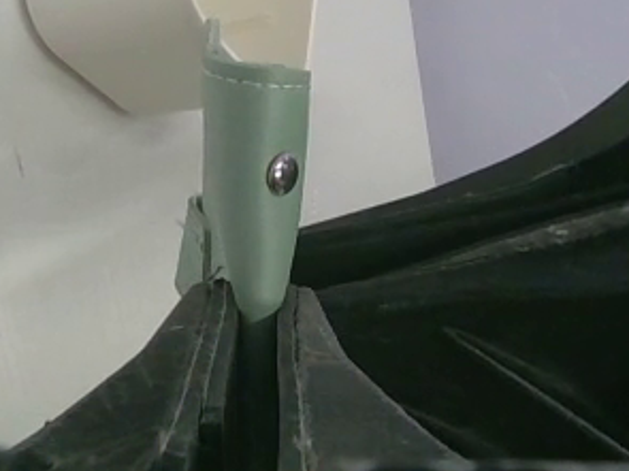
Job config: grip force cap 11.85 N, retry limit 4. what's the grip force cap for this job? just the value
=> 11.85 N
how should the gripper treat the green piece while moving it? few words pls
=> Grip gently, avoid creasing it
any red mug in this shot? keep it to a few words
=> No, no red mug.
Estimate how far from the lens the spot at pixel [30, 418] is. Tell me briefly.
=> Maybe 0.312m.
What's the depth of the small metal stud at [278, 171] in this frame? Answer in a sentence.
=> It's roughly 0.124m from the lens.
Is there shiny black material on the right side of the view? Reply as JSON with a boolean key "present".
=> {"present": true}
